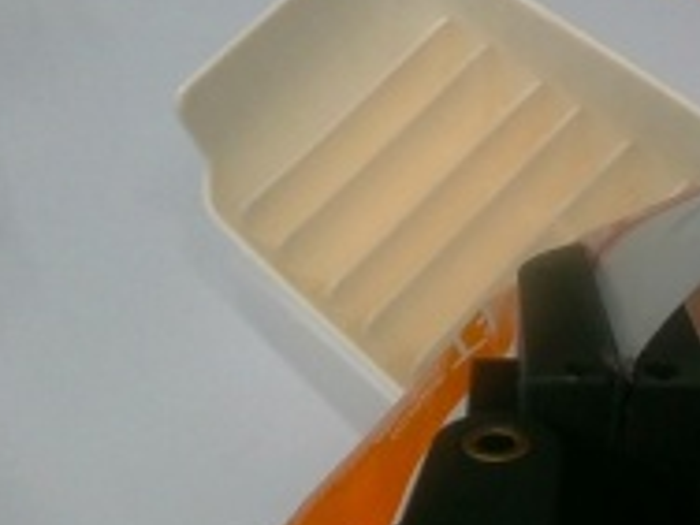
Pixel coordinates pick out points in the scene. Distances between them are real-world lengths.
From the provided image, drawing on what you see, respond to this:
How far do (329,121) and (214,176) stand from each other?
0.06 m

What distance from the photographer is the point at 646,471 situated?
7.7cm

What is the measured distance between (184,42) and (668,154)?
11.29 inches

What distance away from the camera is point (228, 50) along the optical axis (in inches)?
13.35

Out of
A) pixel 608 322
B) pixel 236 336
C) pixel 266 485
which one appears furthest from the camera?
pixel 236 336

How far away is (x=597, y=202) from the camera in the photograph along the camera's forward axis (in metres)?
0.31

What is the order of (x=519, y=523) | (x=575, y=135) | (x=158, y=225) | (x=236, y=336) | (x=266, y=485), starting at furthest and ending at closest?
(x=158, y=225) > (x=236, y=336) > (x=266, y=485) > (x=575, y=135) > (x=519, y=523)

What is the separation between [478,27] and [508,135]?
5.3 centimetres

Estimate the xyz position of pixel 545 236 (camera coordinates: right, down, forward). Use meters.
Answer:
(0.077, -0.010, 0.310)

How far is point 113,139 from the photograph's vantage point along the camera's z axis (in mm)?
460

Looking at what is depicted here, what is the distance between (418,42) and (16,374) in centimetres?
24.4

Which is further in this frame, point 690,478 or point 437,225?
point 437,225

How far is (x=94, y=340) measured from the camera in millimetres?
411

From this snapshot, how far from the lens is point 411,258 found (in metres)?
0.32

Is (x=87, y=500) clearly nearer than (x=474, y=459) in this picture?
No

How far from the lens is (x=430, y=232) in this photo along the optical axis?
0.32 m

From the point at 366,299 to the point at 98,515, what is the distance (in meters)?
0.16

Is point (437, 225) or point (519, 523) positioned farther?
point (437, 225)

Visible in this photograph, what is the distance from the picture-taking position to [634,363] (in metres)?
0.08

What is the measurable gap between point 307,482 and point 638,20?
0.28 m

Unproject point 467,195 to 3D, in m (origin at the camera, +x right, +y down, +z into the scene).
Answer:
(0.048, -0.027, 0.324)

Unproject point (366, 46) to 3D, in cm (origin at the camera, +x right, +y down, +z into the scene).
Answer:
(0.9, -9.7, 37.0)

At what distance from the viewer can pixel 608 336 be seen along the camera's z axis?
8.8cm
